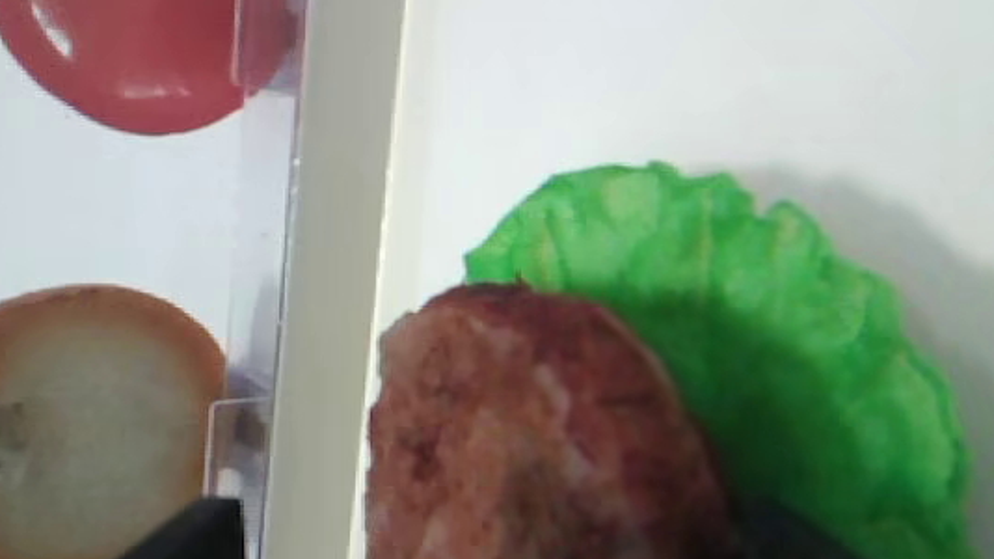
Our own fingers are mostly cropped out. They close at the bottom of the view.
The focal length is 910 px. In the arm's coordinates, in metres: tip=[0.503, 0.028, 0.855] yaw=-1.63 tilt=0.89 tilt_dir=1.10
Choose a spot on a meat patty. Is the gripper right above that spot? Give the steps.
Meat patty: pixel (546, 504)
Where the gripper would land: (540, 541)
Error right in the picture ~ 0.001 m
Error up in the picture ~ 0.005 m
Picture right, in the arm's axes = (cos(yaw), sin(yaw)) = (cos(-1.63), sin(-1.63)) = (-0.059, -0.998)
Picture up, in the arm's axes = (-sin(yaw), cos(yaw)) = (0.998, -0.059)
Move = error right * picture right + error up * picture up = 0.001 * (-0.059, -0.998) + 0.005 * (0.998, -0.059) = (0.005, -0.001) m
Target = tip + move = (0.503, 0.028) + (0.005, -0.001) = (0.508, 0.027) m
Length of the move = sqrt(0.005**2 + (-0.001)**2) = 0.005 m
Lined up (within 0.02 m)? 0.005 < 0.02, so yes
